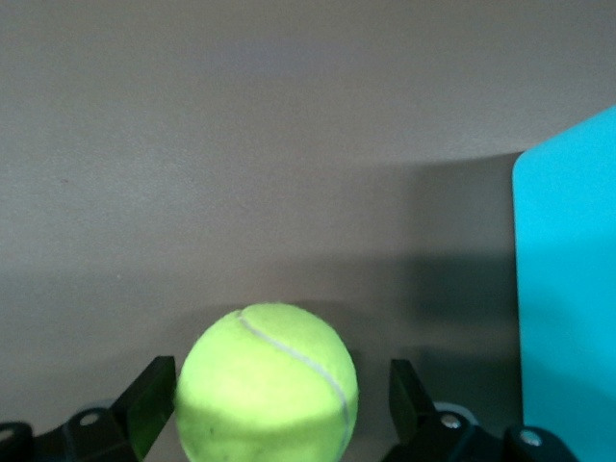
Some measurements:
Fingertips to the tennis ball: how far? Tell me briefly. Around 4.8 centimeters to the tennis ball.
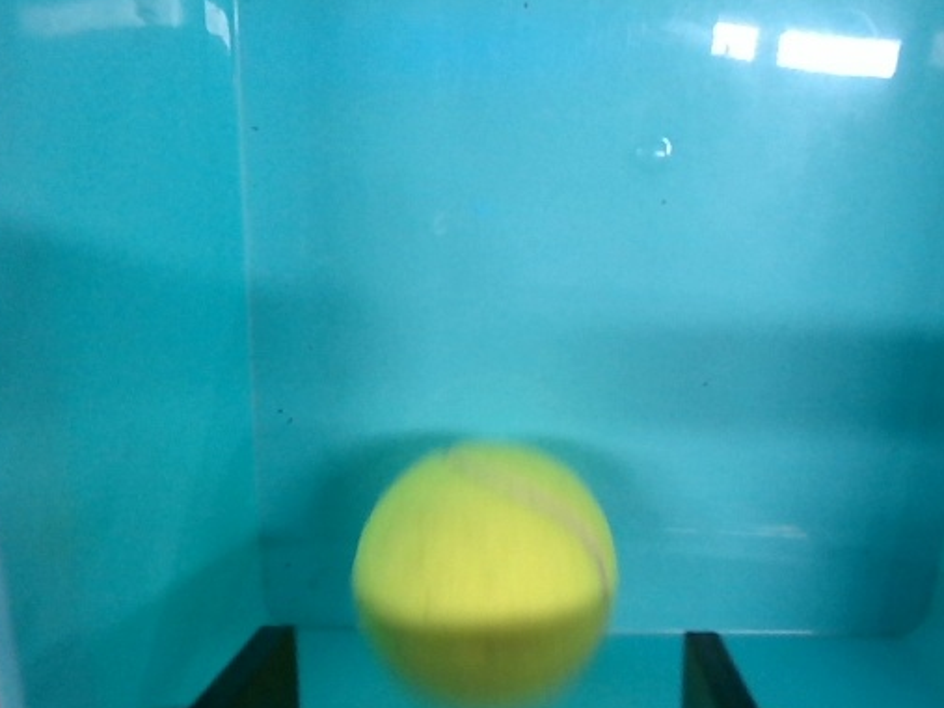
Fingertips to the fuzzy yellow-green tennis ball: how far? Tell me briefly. Around 2.9 centimeters to the fuzzy yellow-green tennis ball.
